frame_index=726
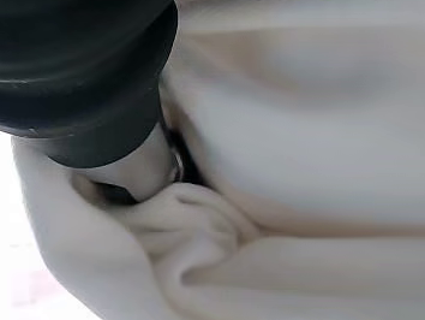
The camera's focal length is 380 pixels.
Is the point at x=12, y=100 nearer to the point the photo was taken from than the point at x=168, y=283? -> Yes.
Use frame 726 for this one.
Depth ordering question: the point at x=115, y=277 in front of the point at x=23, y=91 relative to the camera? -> No.
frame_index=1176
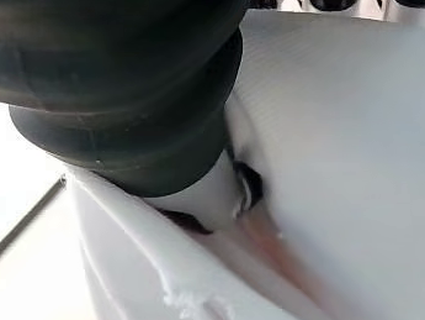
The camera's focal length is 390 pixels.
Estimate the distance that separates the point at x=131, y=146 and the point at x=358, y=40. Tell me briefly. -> Close to 61 mm.
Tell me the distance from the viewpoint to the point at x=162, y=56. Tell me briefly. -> Its depth is about 58 mm.
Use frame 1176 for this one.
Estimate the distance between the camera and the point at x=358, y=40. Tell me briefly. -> I'd say 93 mm.
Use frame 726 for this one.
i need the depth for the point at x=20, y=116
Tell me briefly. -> 62 mm or so.
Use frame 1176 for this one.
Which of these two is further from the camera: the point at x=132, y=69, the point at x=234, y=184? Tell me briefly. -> I'd go with the point at x=234, y=184.
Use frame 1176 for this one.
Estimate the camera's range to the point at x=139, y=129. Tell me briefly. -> Approximately 71 mm.
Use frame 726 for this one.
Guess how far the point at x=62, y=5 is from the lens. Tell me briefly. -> Looks like 52 mm.
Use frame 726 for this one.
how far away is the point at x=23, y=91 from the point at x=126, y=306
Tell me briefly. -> Somewhere around 53 mm.
